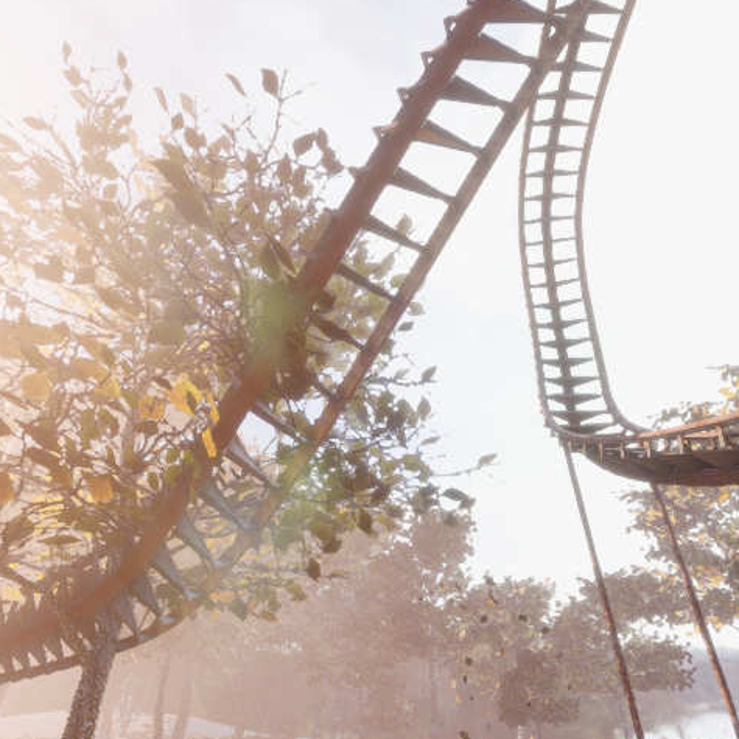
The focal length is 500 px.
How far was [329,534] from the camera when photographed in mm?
10797

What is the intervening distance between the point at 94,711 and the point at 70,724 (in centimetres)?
40

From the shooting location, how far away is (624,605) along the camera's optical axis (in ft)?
188

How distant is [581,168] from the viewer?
58.9 feet

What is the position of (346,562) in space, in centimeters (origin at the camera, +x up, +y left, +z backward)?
(-3076, 370, -7791)

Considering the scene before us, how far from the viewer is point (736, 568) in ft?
109

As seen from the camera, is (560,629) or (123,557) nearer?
(123,557)

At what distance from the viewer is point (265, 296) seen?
7.55 m

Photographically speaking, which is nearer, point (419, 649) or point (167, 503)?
point (167, 503)

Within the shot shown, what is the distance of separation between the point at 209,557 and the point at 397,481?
5.91 metres

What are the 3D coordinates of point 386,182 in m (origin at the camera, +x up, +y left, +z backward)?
(2.97, -0.28, -8.09)

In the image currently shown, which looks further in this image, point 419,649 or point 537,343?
point 419,649

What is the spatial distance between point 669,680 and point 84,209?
2711 inches

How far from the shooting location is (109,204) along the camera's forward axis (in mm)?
8673

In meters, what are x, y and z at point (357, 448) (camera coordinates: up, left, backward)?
(-1.89, 0.29, -11.64)

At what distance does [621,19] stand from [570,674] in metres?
63.0

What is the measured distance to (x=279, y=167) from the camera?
13.2m

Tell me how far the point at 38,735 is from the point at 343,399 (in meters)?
94.1

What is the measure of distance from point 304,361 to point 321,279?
134 cm

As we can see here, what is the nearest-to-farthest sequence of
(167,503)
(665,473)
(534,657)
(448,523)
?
(167,503)
(665,473)
(448,523)
(534,657)

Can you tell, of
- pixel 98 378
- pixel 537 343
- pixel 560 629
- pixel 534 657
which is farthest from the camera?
pixel 560 629

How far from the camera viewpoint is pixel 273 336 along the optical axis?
26.3 feet

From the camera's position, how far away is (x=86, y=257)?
8933 mm
